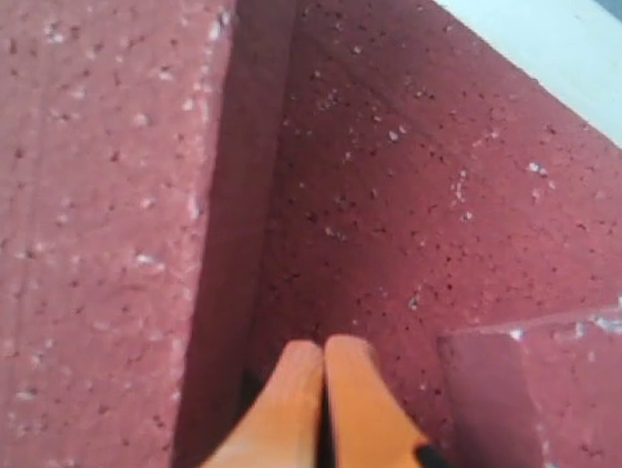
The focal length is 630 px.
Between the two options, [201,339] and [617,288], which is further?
[617,288]

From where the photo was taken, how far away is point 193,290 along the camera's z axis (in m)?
0.11

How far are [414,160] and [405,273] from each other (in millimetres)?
32

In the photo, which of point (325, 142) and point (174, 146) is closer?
point (174, 146)

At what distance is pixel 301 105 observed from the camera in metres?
0.18

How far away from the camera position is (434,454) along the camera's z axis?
3.13 inches

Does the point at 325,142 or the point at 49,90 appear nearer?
the point at 49,90

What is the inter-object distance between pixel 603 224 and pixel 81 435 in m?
0.14

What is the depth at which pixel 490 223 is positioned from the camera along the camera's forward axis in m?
0.17

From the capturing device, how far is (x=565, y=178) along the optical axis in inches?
7.01

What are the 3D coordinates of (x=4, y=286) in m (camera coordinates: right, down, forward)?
(-0.052, 0.009, 0.111)

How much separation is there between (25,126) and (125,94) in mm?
18

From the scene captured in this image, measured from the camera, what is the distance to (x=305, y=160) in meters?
0.17

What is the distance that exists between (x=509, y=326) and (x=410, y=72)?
84 millimetres

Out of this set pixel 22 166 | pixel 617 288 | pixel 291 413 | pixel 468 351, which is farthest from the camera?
pixel 617 288

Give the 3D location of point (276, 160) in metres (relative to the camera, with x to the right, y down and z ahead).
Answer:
(-0.009, -0.020, 0.172)

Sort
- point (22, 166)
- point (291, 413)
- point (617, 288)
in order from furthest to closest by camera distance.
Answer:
point (617, 288) → point (22, 166) → point (291, 413)

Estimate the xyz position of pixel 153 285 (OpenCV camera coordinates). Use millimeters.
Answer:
(-26, 9, 108)

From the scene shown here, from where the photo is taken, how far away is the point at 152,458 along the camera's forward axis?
11.0 cm

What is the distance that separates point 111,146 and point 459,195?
0.10 metres

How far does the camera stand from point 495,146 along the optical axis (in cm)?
17.8

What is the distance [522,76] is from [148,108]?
121 mm

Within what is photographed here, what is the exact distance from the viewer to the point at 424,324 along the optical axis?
0.544 ft
